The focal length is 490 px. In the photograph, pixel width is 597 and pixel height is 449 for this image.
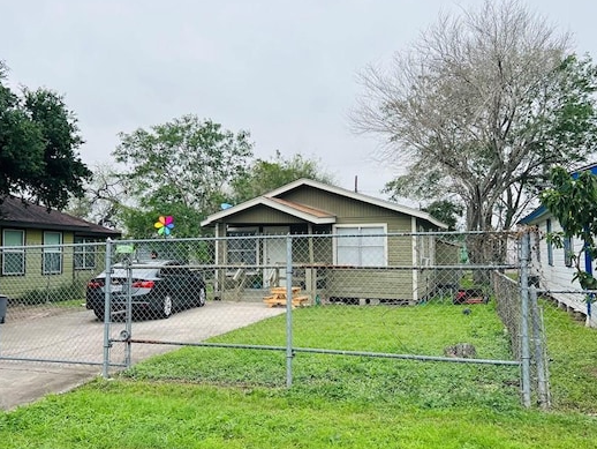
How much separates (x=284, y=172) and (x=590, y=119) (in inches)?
677

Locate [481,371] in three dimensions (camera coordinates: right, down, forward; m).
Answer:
(2.15, 1.73, 5.85)

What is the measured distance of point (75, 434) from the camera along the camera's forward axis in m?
3.86

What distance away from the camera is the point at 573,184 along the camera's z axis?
512 centimetres

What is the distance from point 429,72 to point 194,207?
15671 mm

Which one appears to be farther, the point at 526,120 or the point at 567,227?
the point at 526,120

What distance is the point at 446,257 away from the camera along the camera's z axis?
61.1 feet

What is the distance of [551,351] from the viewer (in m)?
7.06

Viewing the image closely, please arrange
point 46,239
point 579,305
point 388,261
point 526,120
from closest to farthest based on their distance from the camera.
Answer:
point 579,305 → point 388,261 → point 46,239 → point 526,120

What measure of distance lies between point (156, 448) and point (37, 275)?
1488 cm

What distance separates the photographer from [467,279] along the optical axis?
18538 millimetres

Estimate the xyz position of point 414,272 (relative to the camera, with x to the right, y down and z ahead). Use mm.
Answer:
(3298, 1390, 14123)

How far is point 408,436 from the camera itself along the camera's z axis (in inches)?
149

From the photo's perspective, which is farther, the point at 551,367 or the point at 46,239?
the point at 46,239

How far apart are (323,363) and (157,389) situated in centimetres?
211

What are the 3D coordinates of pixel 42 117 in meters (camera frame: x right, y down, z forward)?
(-7.38, -3.08, 13.70)

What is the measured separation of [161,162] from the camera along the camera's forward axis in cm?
2900

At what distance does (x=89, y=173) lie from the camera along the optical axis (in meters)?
15.1

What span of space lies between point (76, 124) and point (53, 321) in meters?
6.40

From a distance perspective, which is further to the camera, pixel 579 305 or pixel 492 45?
pixel 492 45

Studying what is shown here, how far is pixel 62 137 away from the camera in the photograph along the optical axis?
45.4 feet

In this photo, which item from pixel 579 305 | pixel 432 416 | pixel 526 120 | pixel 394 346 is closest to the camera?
pixel 432 416

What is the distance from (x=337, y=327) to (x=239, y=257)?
7209mm
